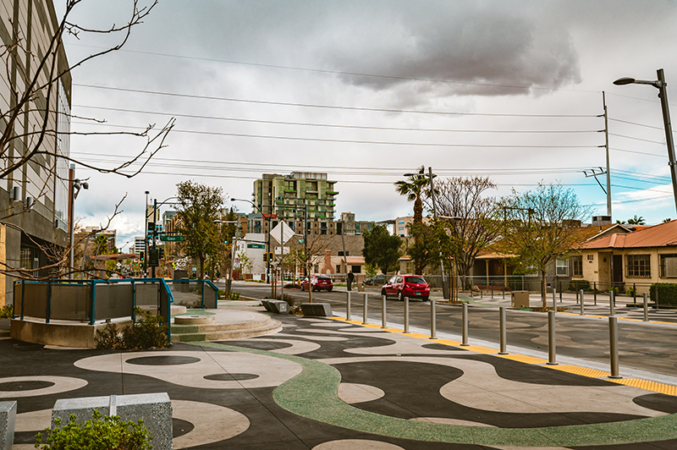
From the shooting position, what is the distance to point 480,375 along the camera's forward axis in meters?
9.59

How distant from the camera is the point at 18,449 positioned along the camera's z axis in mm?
5301

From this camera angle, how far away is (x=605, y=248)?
1647 inches

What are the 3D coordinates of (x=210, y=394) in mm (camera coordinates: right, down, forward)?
(-1920, 2541, 7996)

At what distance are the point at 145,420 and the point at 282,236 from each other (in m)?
21.2

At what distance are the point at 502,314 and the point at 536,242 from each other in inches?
711

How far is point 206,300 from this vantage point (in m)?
22.5

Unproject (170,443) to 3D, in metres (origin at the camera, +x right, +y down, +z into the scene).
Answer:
(-1.42, 1.85, 4.50)

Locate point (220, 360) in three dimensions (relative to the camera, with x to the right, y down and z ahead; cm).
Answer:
(-249, 286, 1126)

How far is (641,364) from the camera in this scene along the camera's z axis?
449 inches

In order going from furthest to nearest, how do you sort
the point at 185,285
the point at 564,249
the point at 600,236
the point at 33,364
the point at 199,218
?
1. the point at 600,236
2. the point at 199,218
3. the point at 564,249
4. the point at 185,285
5. the point at 33,364

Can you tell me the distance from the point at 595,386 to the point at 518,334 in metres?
8.81

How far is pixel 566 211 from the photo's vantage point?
29.8 metres

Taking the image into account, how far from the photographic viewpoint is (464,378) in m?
9.28

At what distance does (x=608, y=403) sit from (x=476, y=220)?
36.1 metres

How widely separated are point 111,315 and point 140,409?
10.5m

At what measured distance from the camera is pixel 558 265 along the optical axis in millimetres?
47844

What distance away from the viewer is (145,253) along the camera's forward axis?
180ft

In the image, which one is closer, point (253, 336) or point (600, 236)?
point (253, 336)

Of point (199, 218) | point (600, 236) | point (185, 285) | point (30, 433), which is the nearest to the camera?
point (30, 433)

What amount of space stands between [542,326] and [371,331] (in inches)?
280

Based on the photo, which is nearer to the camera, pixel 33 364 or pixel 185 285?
pixel 33 364

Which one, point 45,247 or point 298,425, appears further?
point 298,425
